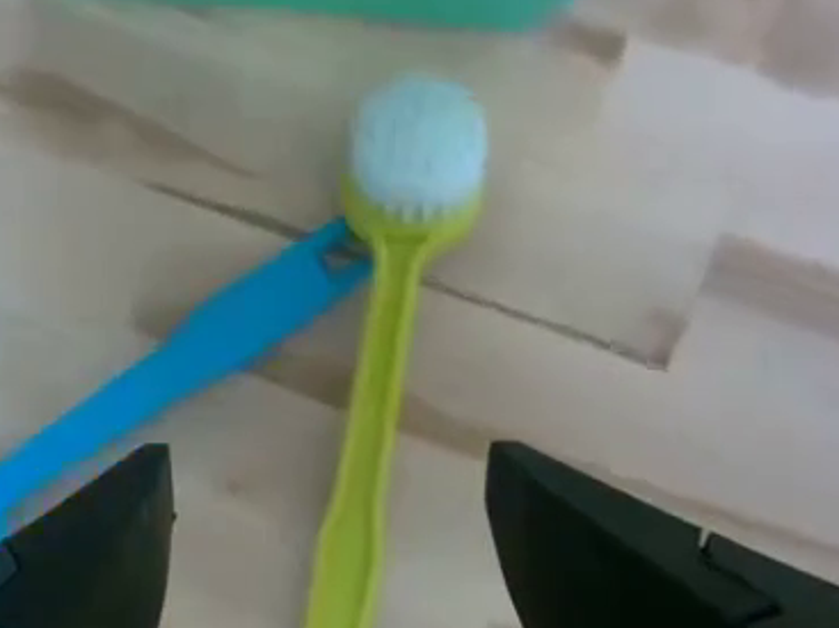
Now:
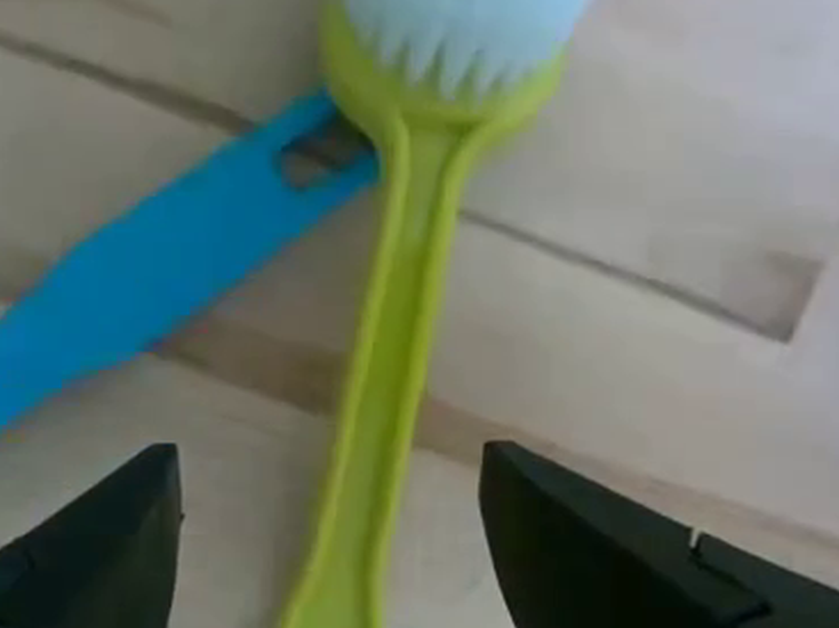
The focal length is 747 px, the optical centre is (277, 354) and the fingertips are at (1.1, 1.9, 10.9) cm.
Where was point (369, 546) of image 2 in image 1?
[372, 490]
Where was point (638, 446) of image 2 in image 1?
[571, 437]
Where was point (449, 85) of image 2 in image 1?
[410, 216]
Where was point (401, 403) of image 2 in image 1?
[390, 400]
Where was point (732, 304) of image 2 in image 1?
[622, 345]
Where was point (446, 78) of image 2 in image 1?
[409, 213]
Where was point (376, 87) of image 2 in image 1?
[367, 216]
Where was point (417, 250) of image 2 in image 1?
[391, 315]
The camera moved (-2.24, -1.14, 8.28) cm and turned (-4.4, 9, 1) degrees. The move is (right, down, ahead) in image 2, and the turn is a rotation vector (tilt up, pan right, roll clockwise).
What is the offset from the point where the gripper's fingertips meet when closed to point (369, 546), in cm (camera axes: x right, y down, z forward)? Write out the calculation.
Match in image 1: (372, 490)
Lens distortion: small
With the camera's turn undone = (372, 490) rotated by (4.4, -9, -1) degrees = (256, 430)
Parallax in y = 430 - 546 = -116 px
Pixels from centre = 430 - 354 = 76 px
Depth = (focal length × move down - pixels from centre × move ahead) / parallax = (747 × (-1.14) - 76 × 8.28) / (-116) = (-851.58 - 629.28) / (-116) = -1480.86 / (-116) = 12.8 cm
Right of the camera = (x - centre x) × depth / focal length = (369 - 277) × 12.8 / 747 = 1.6 cm
Down from the camera = (y - centre y) × depth / focal length = (546 - 354) × 12.8 / 747 = 3.3 cm
Offset = (right, down, depth) - fingertips = (1.6, 3.3, 12.8) - (1.1, 1.9, 10.9) = (0.5, 1.4, 1.9) cm
Between the fingers? no
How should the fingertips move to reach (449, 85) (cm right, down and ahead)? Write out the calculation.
Match in image 1: (410, 216)
Lens distortion: small
With the camera's turn undone = (410, 216) rotated by (4.4, -9, -1) degrees = (290, 157)
Parallax in x = 290 - 449 = -159 px
Pixels from centre = 290 - 277 = 13 px
Depth = (focal length × move right - pixels from centre × move ahead) / parallax = (747 × (-2.24) - 13 × 8.28) / (-159) = (-1673.28 - 107.64) / (-159) = -1780.92 / (-159) = 11.2 cm
Right of the camera = (x - centre x) × depth / focal length = (449 - 277) × 11.2 / 747 = 2.6 cm
Down from the camera = (y - centre y) × depth / focal length = (85 - 354) × 11.2 / 747 = -4.0 cm
Offset = (right, down, depth) - fingertips = (2.6, -4.0, 11.2) - (1.1, 1.9, 10.9) = (1.5, -5.9, 0.3) cm
Between the fingers? no
